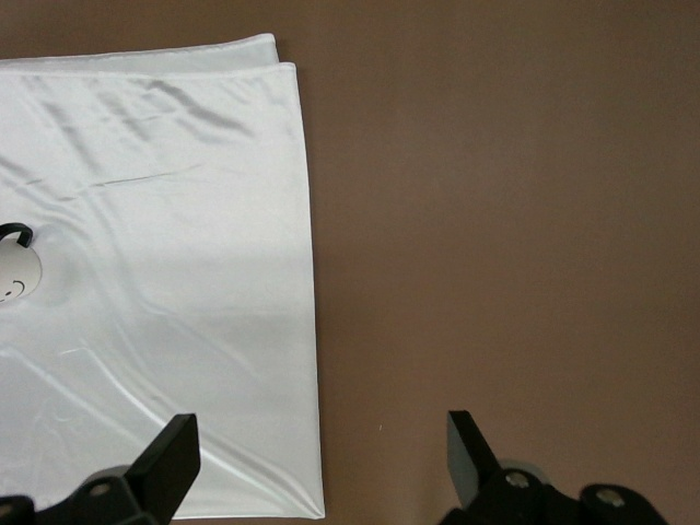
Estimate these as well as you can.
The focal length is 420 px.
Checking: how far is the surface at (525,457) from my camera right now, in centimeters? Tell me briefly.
From the viewpoint of this photo, the surface at (525,457) is 64.9 centimeters away.

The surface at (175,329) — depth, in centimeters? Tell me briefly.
From the lens, the surface at (175,329) is about 62.4 centimeters away.

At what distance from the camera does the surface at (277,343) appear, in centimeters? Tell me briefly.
From the viewpoint of this photo, the surface at (277,343) is 62.5 centimeters away.

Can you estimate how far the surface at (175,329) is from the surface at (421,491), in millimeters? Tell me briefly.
The distance of the surface at (421,491) from the surface at (175,329) is about 454 millimeters.

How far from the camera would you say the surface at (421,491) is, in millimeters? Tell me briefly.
From the viewpoint of this photo, the surface at (421,491) is 661 millimeters away.

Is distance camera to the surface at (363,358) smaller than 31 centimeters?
no

